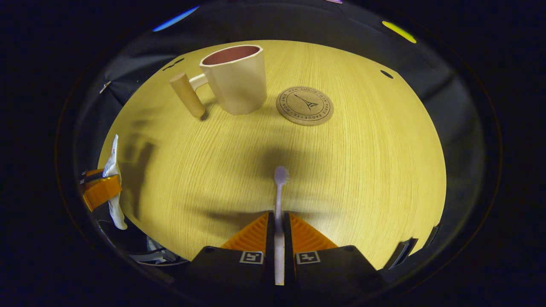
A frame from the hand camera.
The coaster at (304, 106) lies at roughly 7.4 in from the camera.
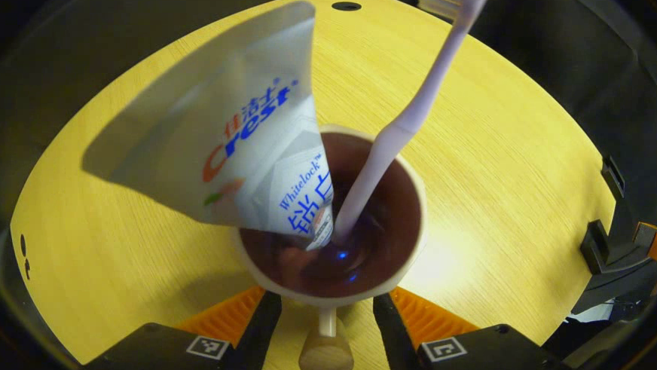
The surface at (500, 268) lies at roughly 6.6 in from the camera.
